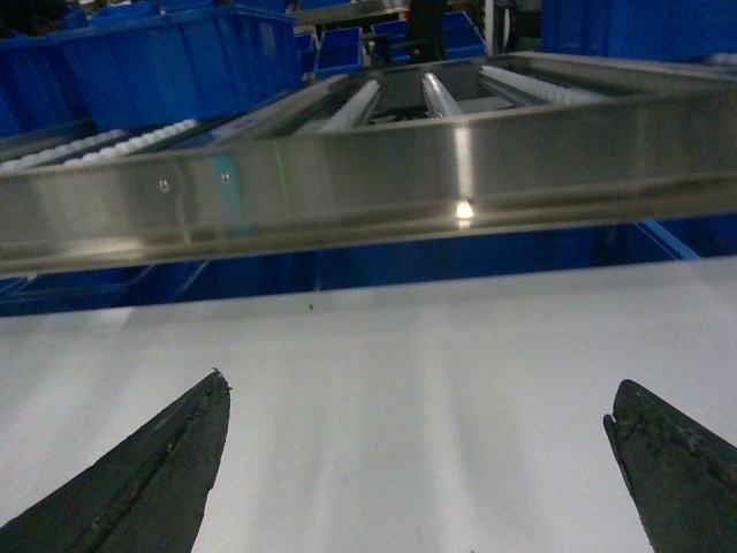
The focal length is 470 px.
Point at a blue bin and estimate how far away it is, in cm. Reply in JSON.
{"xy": [223, 60], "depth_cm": 82.5}
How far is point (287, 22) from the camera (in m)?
1.045
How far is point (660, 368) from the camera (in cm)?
36.7
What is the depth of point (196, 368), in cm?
43.6
